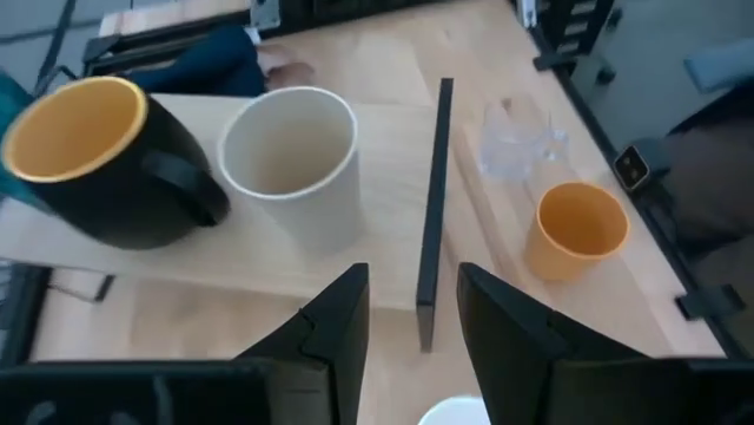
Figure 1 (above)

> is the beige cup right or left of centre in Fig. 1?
Right
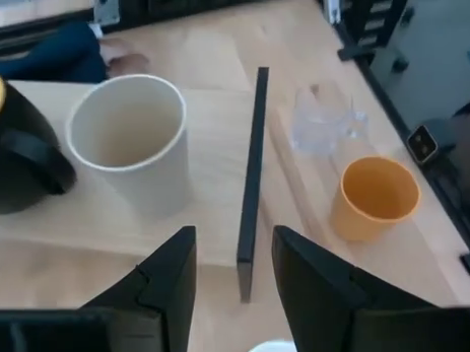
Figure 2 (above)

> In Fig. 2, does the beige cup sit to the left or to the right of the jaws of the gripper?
Right
